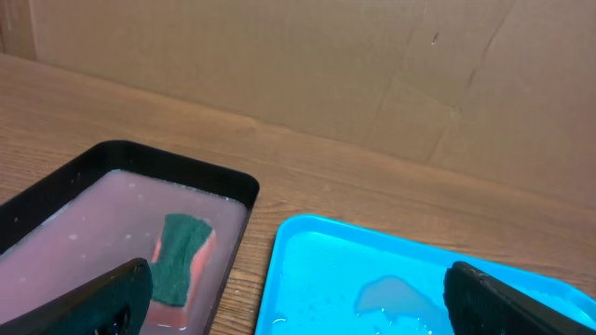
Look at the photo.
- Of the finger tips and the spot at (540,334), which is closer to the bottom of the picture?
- the spot at (540,334)
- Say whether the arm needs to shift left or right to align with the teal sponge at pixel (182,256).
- left
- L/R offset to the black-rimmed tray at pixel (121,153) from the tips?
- 20.5cm to the left
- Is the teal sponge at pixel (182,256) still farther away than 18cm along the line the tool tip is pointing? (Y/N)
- N
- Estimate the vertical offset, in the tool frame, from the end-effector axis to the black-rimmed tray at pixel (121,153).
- 6.5cm down
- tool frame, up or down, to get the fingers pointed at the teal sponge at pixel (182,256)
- down
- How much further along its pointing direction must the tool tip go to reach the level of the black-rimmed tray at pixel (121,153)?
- around 25.0cm
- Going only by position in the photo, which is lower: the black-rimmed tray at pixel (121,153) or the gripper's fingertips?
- the gripper's fingertips
